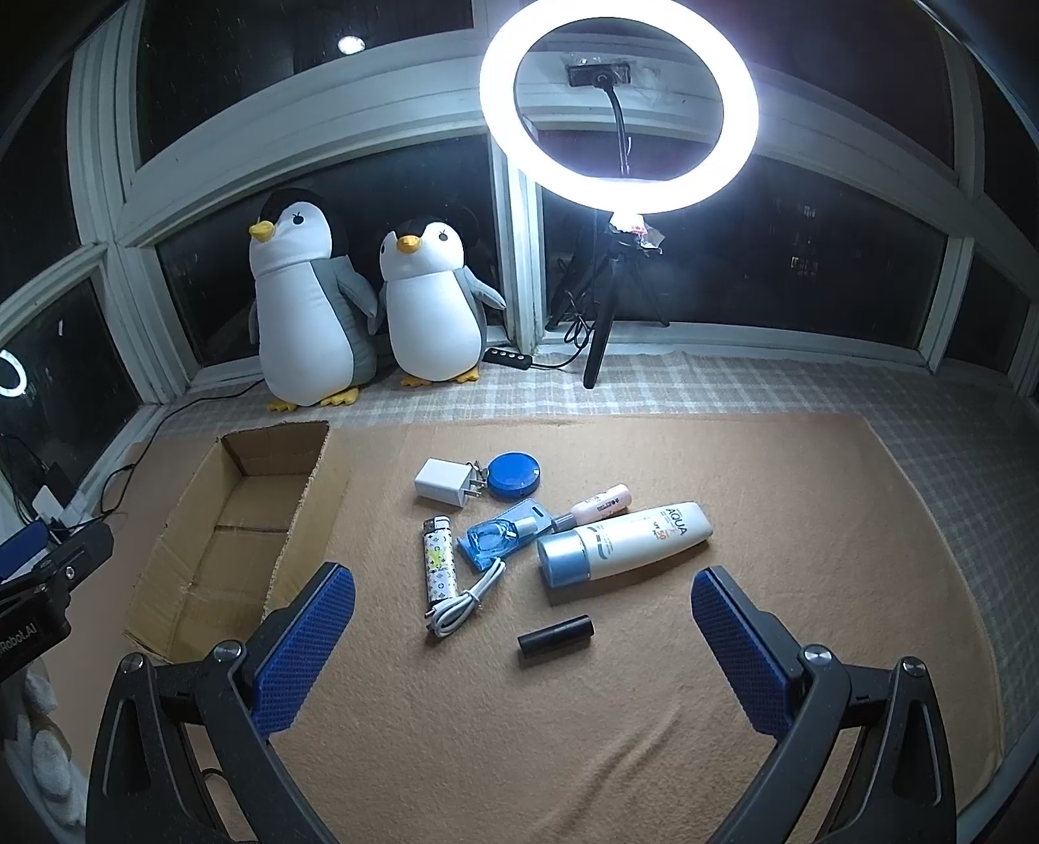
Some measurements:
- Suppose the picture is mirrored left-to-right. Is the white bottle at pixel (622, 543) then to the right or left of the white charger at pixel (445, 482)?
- left
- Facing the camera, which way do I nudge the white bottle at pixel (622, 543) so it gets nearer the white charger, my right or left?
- right
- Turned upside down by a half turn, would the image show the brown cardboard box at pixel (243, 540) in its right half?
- yes
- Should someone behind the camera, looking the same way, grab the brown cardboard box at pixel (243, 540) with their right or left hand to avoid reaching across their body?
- left
